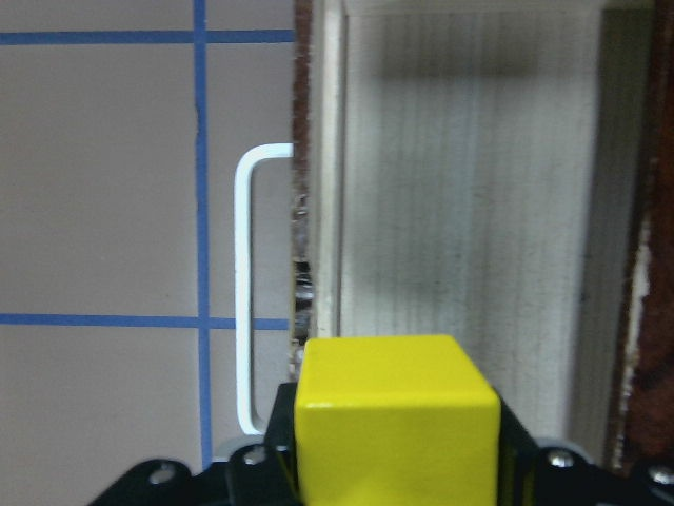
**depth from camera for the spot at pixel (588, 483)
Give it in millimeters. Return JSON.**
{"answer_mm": 103}

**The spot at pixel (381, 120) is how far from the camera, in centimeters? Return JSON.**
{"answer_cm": 26.8}

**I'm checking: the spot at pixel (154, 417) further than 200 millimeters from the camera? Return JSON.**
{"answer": true}

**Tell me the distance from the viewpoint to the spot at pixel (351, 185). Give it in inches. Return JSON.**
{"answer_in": 10.8}

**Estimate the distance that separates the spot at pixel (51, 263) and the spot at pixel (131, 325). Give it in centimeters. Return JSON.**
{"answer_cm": 8.6}

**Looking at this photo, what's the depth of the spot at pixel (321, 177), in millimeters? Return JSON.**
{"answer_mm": 262}

